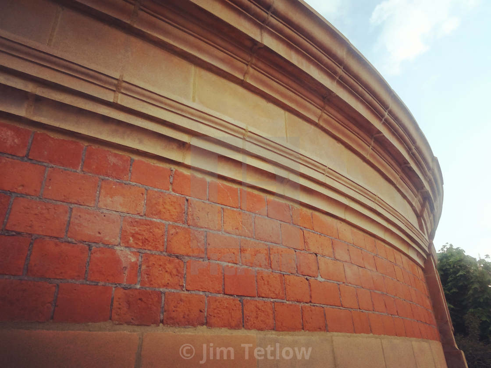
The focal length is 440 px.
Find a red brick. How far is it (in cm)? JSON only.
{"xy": [37, 217], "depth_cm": 67.8}
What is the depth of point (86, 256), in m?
0.695
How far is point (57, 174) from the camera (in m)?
0.718
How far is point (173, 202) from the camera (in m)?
0.815
